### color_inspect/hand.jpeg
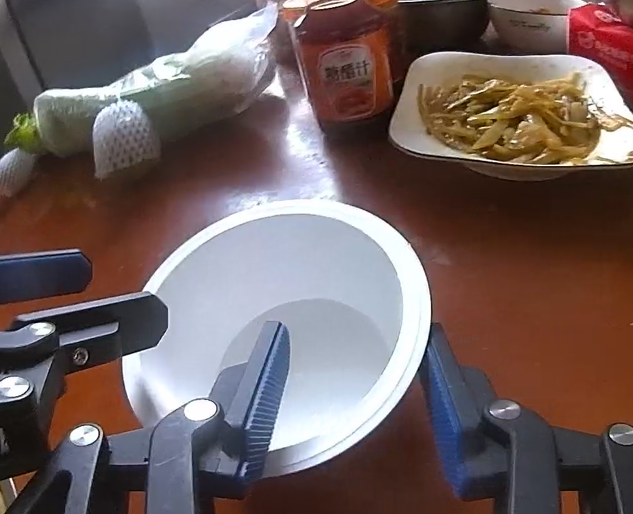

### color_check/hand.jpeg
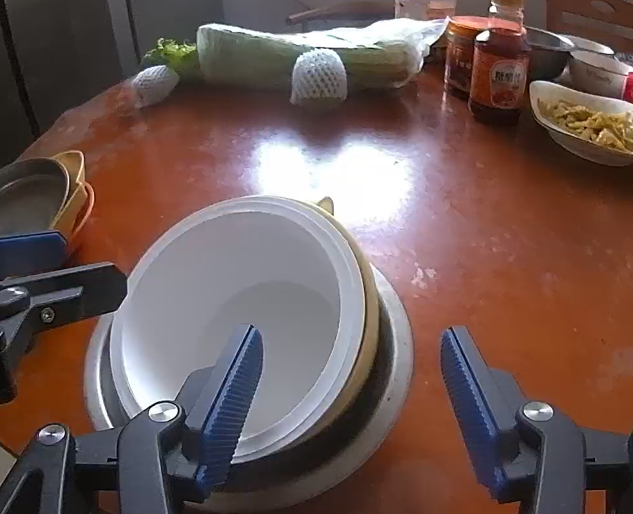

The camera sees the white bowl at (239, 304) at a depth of 0.188 meters.
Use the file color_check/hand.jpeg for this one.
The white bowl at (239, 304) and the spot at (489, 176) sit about 0.241 meters from each other.
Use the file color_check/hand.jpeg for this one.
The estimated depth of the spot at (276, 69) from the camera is 0.445 meters.
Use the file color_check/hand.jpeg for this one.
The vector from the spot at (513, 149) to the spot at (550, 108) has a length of 0.106 meters.
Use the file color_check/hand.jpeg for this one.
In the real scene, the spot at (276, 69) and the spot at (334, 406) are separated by 0.426 meters, point to point.
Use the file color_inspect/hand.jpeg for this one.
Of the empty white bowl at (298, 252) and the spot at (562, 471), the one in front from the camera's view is the spot at (562, 471).
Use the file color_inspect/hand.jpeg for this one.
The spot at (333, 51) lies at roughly 0.232 meters from the camera.
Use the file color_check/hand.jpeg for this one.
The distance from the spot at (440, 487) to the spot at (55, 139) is 0.582 meters.
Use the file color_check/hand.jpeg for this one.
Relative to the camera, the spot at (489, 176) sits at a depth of 0.315 meters.
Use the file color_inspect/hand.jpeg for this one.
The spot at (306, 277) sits 0.173 meters from the camera.
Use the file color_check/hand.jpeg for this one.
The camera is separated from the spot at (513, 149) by 0.347 meters.
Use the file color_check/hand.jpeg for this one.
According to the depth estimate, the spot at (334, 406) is 0.121 meters from the camera.
